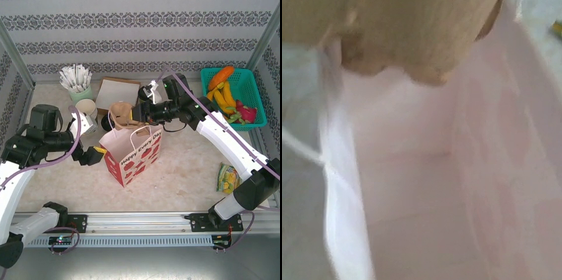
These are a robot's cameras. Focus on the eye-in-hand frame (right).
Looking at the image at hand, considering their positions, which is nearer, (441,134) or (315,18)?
(315,18)

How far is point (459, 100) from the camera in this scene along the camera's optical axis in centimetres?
38.7

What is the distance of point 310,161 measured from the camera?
0.465 metres

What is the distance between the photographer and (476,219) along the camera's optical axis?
1.362ft

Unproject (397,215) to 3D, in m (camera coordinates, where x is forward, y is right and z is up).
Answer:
(0.431, -0.027, -0.083)

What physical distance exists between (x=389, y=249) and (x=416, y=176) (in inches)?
3.62

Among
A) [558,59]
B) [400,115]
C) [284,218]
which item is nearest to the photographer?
[400,115]

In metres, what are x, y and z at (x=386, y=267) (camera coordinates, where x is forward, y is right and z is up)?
(0.399, -0.037, -0.132)

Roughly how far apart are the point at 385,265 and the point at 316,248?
7.5cm

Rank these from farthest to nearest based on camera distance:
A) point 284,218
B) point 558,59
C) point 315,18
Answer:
point 558,59
point 284,218
point 315,18

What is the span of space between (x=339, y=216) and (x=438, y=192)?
28.6cm

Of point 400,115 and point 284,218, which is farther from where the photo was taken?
point 284,218

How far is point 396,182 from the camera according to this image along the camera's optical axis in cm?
45.3

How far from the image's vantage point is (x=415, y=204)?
438 millimetres

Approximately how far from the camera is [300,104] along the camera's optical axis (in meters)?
0.512

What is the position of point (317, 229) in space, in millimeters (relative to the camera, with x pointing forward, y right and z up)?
(421, -111, -97)

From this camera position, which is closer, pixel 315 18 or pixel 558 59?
pixel 315 18

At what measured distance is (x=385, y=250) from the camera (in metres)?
0.408

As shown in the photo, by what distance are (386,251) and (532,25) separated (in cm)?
41.5

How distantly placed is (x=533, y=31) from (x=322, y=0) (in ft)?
1.813

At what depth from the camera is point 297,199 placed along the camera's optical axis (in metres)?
0.439

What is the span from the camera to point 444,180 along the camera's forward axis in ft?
1.491

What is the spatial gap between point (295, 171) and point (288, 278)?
0.123 meters
